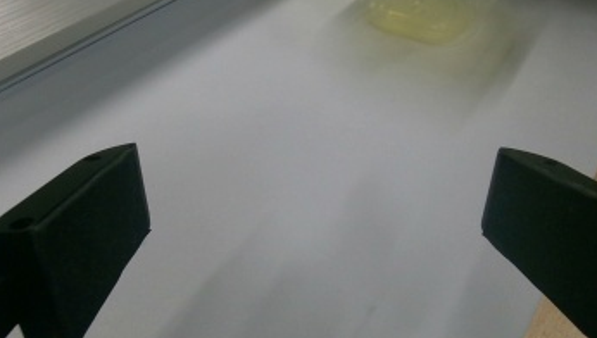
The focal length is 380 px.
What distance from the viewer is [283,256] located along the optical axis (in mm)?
139

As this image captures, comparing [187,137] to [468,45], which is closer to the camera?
[187,137]

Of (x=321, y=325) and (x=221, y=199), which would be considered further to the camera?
(x=221, y=199)

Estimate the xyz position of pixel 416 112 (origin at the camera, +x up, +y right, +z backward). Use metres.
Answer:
(0.028, 0.059, -0.188)

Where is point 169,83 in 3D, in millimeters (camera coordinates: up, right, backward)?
(43, -65, -189)

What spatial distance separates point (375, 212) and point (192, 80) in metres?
0.113

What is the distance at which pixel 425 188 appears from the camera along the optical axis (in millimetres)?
161

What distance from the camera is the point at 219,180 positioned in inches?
6.17

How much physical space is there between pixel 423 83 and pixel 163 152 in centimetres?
13.7

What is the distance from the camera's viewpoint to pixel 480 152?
0.175 metres

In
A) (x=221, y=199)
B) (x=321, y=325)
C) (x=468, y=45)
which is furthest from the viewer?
(x=468, y=45)

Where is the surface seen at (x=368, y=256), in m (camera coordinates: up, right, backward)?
(-0.033, 0.026, -0.141)

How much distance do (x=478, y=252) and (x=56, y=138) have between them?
184 millimetres

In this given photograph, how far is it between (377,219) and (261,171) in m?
0.052

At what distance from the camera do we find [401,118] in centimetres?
18.5

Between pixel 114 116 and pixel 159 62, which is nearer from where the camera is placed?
pixel 114 116

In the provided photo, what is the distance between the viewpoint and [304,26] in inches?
8.82

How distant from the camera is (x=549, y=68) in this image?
0.713 ft

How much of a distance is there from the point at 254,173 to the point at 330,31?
0.363ft

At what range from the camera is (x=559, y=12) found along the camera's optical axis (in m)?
0.254

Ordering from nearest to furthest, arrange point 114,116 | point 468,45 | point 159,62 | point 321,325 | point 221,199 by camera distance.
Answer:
point 321,325 < point 221,199 < point 114,116 < point 159,62 < point 468,45

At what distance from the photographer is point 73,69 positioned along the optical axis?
19.0cm

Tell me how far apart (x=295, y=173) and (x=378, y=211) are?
3.8cm
